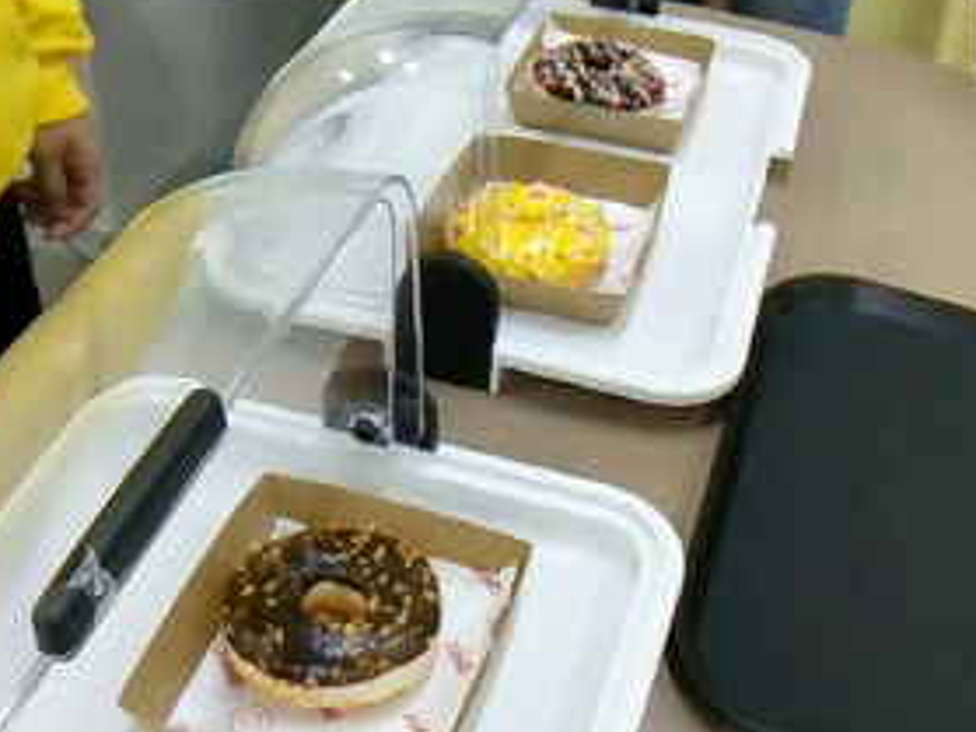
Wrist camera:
[request] With the gripper opened to 200 mm, will the chocolate donut at (327, 607) fit between the fingers?
A. No
B. Yes
[reply] B. Yes
[request] How much distance separates the camera from the black tray at (942, 597)?
A. 559 mm
B. 961 mm
C. 325 mm
D. 189 mm
[reply] A. 559 mm
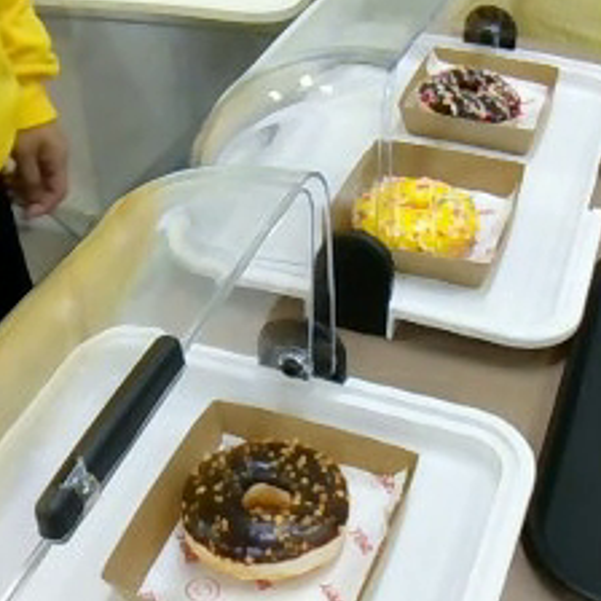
[request] How much distance separates the camera from the chocolate donut at (266, 500)?
A. 804 mm
B. 531 mm
[reply] B. 531 mm
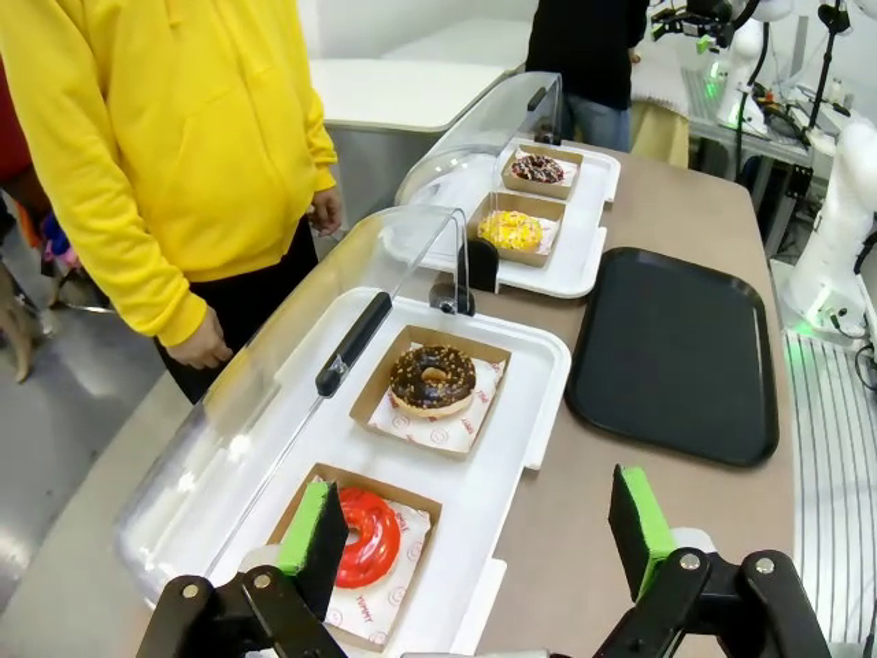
[request] How much distance separates the camera from the red-glazed donut at (366, 561)?
A. 1372 mm
B. 724 mm
C. 382 mm
[reply] C. 382 mm
